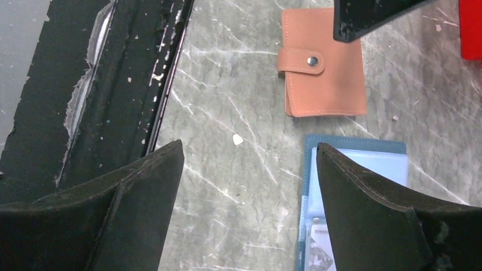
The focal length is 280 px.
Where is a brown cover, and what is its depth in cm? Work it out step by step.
Position in the image: (325, 90)
Opposite edges: (319, 8), (322, 115)
Apparent size = √((322 − 319)² + (115 − 8)²) = 107 px
Physical size ≈ 10.1 cm
Depth = focal length × physical size / apparent size = 280 × 10.1 / 107 = 26.4 cm
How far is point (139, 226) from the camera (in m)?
0.10
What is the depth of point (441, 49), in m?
0.29
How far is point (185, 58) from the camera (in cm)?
26.7
